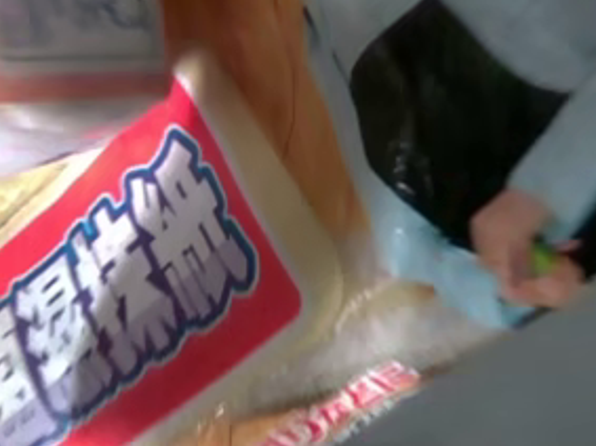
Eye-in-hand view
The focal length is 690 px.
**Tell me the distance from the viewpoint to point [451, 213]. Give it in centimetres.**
Approx. 8.2 centimetres.

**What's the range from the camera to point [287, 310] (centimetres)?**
Approx. 9.1 centimetres.

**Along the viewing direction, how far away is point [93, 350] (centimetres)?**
Approx. 10.6 centimetres.

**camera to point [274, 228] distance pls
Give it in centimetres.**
Approx. 9.1 centimetres.

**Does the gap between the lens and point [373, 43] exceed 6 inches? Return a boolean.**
False

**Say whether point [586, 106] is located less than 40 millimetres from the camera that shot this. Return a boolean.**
False

